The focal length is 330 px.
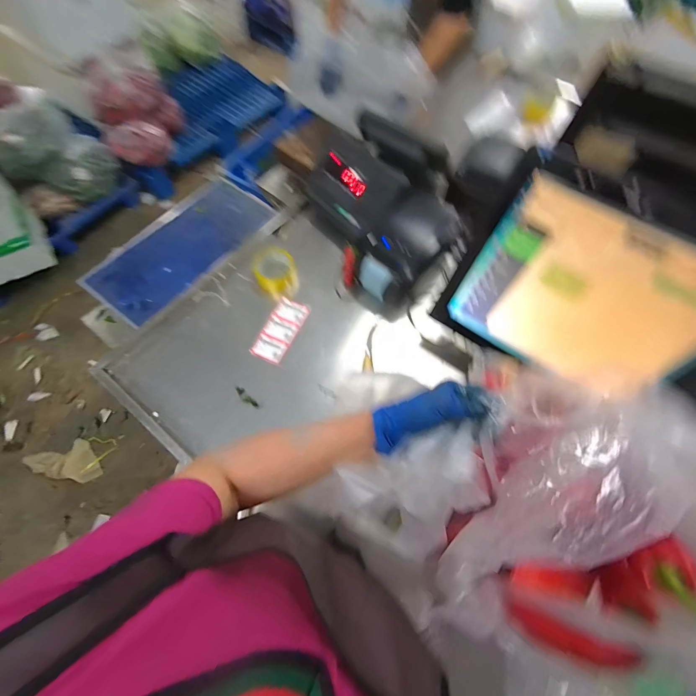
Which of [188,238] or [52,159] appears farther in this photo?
[52,159]

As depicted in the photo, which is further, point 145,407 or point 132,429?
point 132,429

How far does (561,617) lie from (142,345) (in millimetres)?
835

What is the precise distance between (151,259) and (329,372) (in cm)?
80.2

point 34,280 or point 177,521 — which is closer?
point 177,521

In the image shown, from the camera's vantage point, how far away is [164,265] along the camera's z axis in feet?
3.63

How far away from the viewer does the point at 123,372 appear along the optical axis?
682mm

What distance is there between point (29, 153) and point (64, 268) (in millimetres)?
553

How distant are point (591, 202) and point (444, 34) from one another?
3.234 ft

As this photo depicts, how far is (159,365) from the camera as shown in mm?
701

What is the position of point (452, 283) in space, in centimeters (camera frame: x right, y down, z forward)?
(20.3, -12.5, 63.7)

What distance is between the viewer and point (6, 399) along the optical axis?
4.881ft

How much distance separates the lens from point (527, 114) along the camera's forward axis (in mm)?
1135

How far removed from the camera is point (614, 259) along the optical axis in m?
0.48

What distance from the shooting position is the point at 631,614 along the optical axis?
1.114ft

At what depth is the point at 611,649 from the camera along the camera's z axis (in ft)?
1.13

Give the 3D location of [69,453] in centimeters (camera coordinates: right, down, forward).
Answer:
(-117.2, 44.4, 138.8)

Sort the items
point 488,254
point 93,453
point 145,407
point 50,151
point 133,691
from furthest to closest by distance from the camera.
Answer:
point 50,151 → point 93,453 → point 145,407 → point 488,254 → point 133,691

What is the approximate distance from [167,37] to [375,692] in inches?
114.79

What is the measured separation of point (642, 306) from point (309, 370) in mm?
584

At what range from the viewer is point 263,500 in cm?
36.1

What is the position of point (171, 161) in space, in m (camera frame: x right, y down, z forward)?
(-1.027, -1.088, 1.922)

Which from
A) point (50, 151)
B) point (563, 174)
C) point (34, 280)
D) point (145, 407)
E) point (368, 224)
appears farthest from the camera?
point (34, 280)
